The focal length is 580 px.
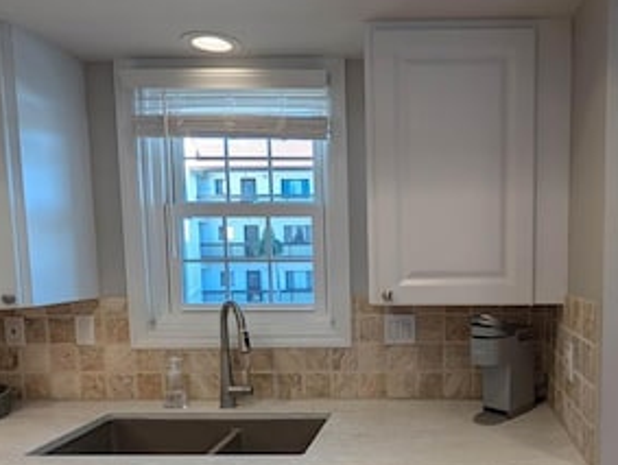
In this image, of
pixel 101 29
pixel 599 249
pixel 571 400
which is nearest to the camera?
pixel 599 249

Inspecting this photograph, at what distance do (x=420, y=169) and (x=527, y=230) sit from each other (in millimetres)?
384

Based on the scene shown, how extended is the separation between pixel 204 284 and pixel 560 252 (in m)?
1.36

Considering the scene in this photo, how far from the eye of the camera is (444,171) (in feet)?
5.89

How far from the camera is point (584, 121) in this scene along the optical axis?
1.55 metres

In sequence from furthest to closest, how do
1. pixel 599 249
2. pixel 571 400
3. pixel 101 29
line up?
pixel 101 29 > pixel 571 400 > pixel 599 249

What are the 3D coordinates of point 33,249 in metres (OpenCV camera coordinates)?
(-0.82, 0.08, 2.09)

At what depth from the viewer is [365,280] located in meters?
2.25

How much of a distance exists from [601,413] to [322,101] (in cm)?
151

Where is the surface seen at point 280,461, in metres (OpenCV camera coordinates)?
(-0.07, 0.62, 1.56)

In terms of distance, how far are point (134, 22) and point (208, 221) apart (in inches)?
28.1

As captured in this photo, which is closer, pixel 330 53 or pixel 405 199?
pixel 405 199

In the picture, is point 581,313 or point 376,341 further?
point 376,341

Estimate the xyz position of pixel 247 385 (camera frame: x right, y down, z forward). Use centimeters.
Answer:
(-20, 58, 223)

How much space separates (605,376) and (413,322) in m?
0.96

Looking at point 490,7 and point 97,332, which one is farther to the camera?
point 97,332

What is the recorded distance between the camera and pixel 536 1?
1.61m

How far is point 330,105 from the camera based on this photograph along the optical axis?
227cm

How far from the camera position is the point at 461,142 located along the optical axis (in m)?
1.78

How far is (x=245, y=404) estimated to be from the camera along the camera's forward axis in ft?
7.26

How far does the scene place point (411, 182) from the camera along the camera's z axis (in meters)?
1.82

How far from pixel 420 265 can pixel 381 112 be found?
0.48 metres

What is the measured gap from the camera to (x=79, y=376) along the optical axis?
2432 mm
